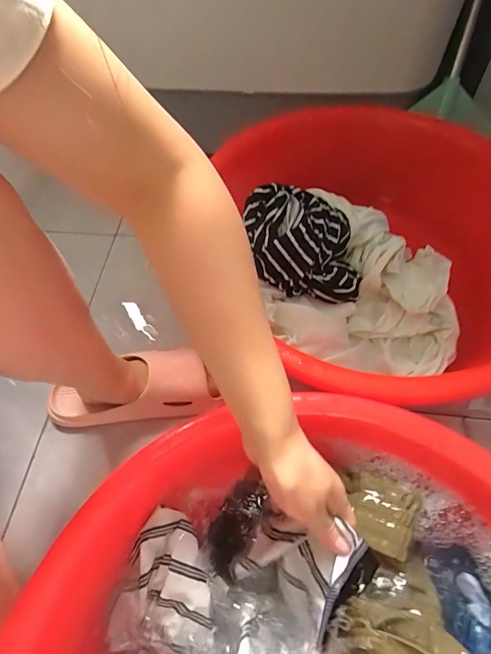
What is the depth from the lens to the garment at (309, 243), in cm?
55.0
